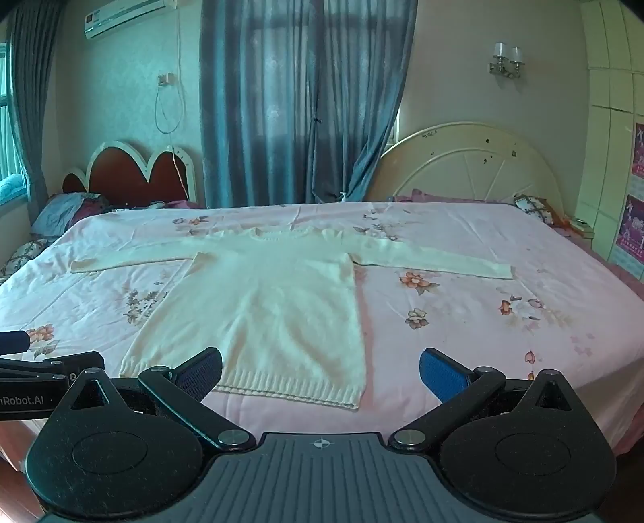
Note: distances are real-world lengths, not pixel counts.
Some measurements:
How far do you reckon pixel (210, 205) is from pixel (283, 54)? Reply in plain English.
Answer: It's about 121 cm.
What distance is pixel (392, 77) from the camera at? Reply in plain English.
Answer: 167 cm or so.
distance from pixel (416, 396) to pixel (134, 138)? Reply in plain English.
Answer: Somewhere around 254 cm.
Length of the straight line joining pixel (392, 77) and pixel (403, 166)? Reply in plain English.
Answer: Just about 66 cm.
what is distance of pixel (416, 396) to the camera
Reply in plain English.
Answer: The camera is 35 cm from pixel (416, 396).
How far does the camera sit from pixel (134, 138)? Reply in plain English.
Answer: 185 cm from the camera.
Which is closer to the camera if you compare pixel (155, 159) and pixel (283, 54)? Reply in plain English.
Answer: Pixel (283, 54).
